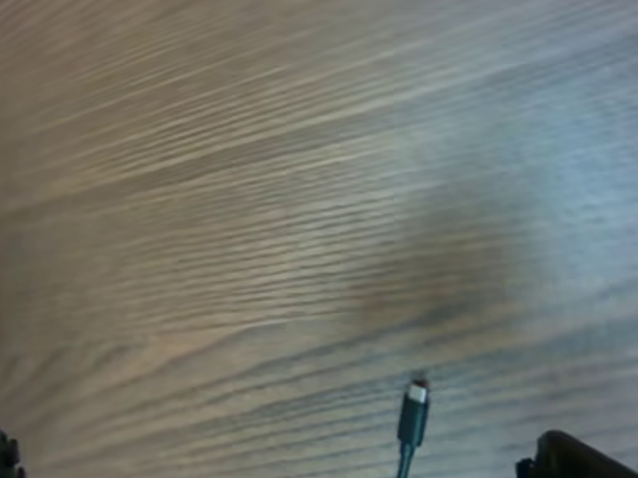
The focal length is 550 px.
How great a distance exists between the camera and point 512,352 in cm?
24.1

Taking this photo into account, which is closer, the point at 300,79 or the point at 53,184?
the point at 300,79

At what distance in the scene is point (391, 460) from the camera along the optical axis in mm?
256

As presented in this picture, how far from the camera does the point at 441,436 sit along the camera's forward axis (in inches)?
9.80

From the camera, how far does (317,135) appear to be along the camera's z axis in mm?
268

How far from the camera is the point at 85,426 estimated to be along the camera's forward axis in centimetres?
30.9

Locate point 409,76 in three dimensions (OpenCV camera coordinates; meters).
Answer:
(0.041, -0.074, 0.255)

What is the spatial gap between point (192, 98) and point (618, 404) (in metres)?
0.245

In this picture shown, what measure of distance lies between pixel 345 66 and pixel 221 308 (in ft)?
0.446

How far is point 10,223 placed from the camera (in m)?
0.326

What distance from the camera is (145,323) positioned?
29.6 centimetres

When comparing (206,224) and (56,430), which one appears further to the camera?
(56,430)

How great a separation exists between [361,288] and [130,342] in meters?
0.136

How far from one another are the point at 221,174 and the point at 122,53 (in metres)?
0.095

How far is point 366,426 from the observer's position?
259 mm

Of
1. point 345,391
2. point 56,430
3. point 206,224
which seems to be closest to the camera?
point 345,391

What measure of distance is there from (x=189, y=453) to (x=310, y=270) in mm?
122

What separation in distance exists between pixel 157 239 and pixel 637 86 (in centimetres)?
23.4

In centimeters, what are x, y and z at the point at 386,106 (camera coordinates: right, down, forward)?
(3.1, -6.1, 25.8)

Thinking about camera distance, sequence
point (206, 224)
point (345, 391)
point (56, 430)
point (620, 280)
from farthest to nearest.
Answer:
point (56, 430)
point (206, 224)
point (345, 391)
point (620, 280)

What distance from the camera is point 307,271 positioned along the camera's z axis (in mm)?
269

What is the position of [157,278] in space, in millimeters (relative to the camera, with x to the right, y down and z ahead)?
(-89, 22, 294)

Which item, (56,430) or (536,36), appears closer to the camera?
(536,36)
